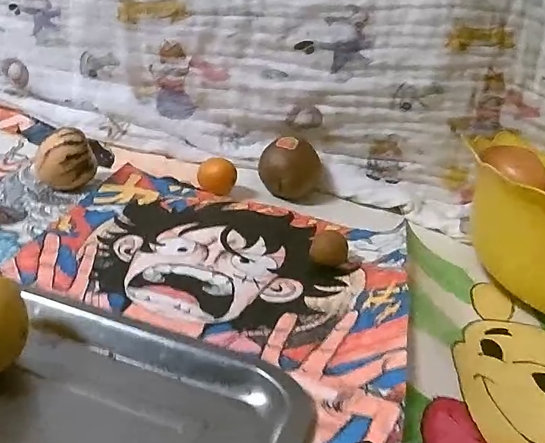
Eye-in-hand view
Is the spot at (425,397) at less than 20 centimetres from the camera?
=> No
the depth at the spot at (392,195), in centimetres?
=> Somewhere near 53.0 centimetres.
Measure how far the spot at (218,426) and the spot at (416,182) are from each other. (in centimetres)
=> Around 37.8 centimetres, point to point.
